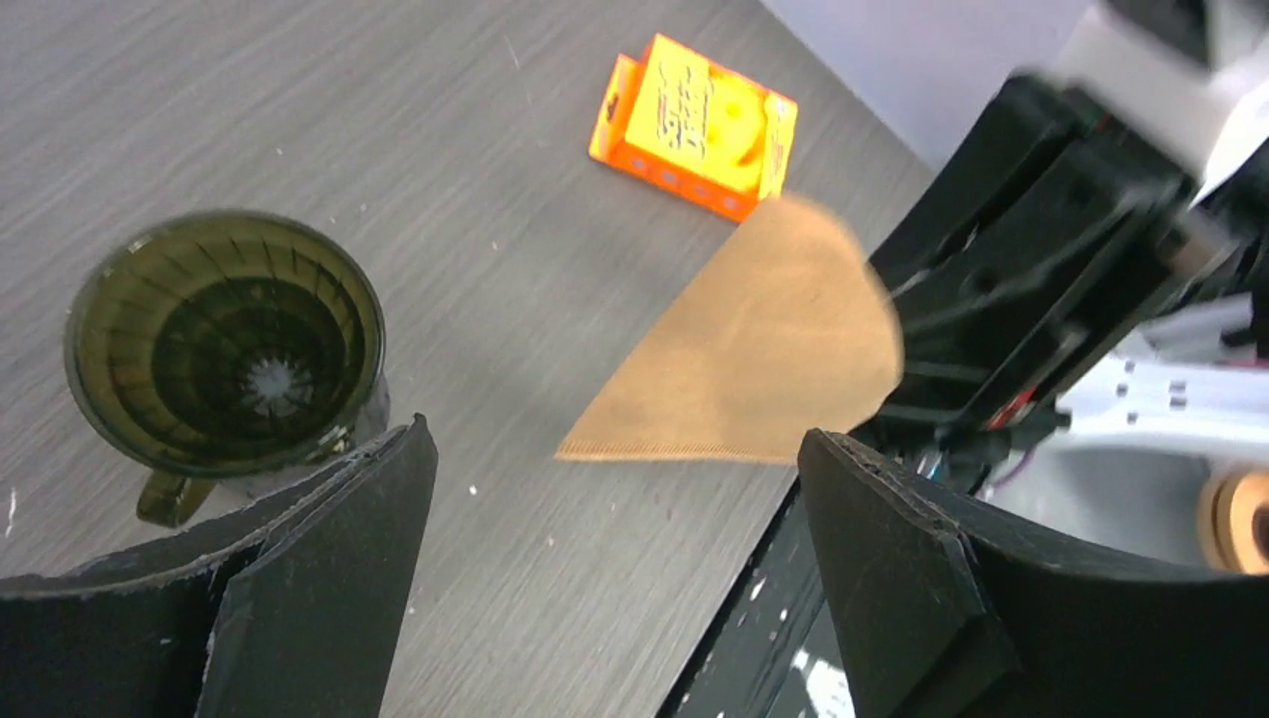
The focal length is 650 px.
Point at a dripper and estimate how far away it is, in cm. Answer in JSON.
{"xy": [225, 359], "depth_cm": 29.5}
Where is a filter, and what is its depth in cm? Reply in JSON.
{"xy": [763, 344], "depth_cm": 18.7}
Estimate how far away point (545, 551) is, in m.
0.433
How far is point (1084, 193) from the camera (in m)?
0.166
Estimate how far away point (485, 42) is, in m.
0.503
